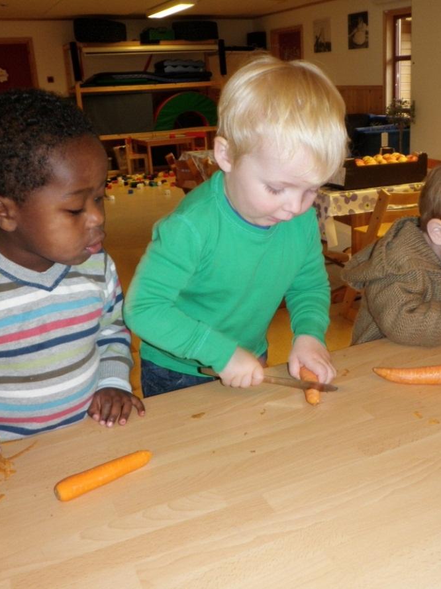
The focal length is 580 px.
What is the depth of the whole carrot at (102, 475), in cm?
75.9
